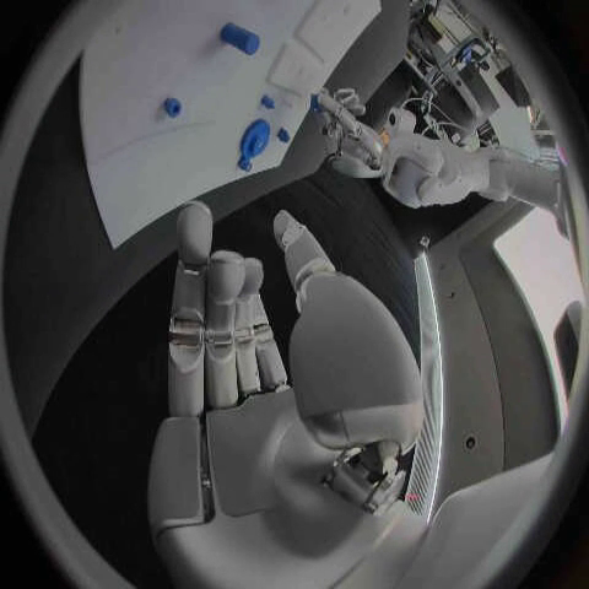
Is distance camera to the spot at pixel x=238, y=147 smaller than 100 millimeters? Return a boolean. False
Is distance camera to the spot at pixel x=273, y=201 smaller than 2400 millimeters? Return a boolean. True
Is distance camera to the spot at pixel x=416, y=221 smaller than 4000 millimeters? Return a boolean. True
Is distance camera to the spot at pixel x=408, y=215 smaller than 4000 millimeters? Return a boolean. True
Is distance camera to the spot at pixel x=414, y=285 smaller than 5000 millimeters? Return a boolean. True
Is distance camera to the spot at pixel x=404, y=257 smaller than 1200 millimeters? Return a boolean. False
